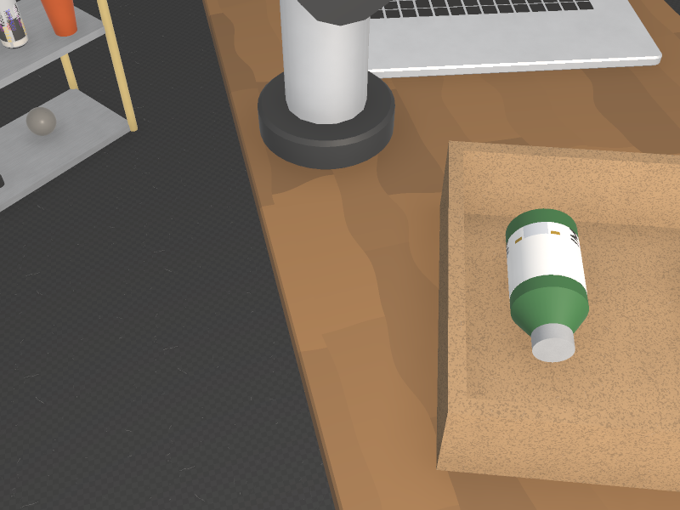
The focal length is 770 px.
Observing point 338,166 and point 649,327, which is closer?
point 649,327

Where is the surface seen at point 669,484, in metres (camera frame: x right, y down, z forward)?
(0.218, 0.152, 0.511)

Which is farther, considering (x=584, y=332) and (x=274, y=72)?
(x=274, y=72)

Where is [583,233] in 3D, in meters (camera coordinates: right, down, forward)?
(0.212, -0.019, 0.673)

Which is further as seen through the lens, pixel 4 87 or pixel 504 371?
pixel 4 87

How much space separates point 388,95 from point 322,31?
12.5cm

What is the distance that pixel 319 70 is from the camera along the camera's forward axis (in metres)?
0.68

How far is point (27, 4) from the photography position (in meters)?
1.70

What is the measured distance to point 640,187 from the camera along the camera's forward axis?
2.124 feet

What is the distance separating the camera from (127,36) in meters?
2.13

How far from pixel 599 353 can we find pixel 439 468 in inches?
6.33

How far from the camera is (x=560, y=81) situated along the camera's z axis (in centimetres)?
82.9

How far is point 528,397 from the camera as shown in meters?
0.56

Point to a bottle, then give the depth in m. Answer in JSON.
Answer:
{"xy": [546, 281], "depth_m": 0.563}

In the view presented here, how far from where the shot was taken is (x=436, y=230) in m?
0.68

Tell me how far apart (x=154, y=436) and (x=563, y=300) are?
0.93 meters

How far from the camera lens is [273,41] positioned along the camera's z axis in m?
0.88

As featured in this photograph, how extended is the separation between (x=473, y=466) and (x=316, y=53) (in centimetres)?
36.6
